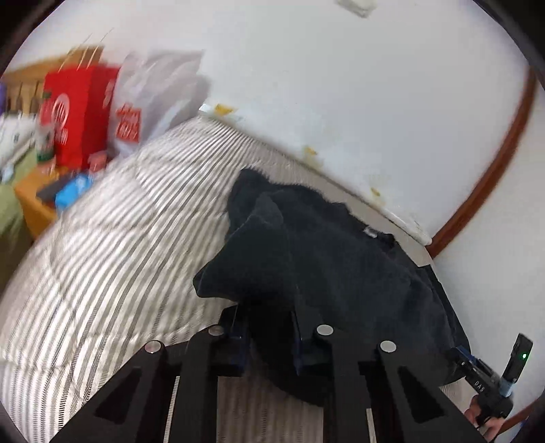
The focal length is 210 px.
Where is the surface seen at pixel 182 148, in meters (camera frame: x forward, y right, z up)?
(0.314, -0.147, 0.148)

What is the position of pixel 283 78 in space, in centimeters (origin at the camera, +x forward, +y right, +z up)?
(43.4, 3.8, 40.8)

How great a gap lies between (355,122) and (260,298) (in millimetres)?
582

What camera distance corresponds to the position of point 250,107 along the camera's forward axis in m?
0.488

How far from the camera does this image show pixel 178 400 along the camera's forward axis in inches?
1.70

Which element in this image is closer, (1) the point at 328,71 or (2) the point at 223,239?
(2) the point at 223,239

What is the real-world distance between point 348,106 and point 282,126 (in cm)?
19.7

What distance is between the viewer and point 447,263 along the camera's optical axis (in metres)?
0.649

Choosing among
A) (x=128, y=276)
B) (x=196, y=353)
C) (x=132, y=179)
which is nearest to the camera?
(x=196, y=353)

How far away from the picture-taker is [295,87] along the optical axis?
1.468 ft

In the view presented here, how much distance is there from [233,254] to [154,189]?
0.183 m

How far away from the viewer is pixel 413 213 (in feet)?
2.200

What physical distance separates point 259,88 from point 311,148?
0.219m

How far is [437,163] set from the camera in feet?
1.738

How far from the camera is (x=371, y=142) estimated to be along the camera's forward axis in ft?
1.730

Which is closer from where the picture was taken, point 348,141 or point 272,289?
point 272,289

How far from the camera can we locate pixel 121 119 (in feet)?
1.193

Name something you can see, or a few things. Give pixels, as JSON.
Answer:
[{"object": "bags", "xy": [82, 112]}]
